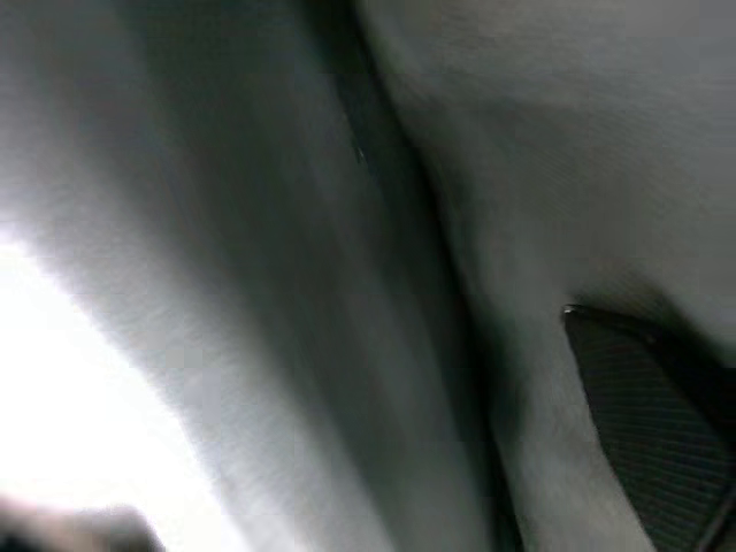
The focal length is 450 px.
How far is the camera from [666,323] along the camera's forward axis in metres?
0.076

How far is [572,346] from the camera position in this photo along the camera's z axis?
0.092 m

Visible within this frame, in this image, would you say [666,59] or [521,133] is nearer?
[666,59]

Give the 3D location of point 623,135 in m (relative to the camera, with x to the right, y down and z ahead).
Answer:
(0.038, -0.021, 0.069)

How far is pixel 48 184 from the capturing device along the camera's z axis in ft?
0.233

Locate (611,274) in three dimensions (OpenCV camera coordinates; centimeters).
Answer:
(4.4, 0.1, 8.4)

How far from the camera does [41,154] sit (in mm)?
70

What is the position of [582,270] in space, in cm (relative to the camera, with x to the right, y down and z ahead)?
(4.2, 0.0, 9.0)

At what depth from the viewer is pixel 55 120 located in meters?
0.070

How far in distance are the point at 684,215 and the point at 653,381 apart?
25 millimetres

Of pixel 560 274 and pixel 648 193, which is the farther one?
pixel 560 274

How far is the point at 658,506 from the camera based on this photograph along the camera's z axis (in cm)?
6.8

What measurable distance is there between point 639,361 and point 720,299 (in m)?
0.014

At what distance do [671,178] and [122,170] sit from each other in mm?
85

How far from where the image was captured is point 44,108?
6.9 cm

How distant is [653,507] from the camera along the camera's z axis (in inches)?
2.71

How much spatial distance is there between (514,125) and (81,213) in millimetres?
79

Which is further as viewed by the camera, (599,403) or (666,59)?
(599,403)

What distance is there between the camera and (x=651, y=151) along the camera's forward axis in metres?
0.067

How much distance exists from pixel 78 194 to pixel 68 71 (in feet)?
0.061
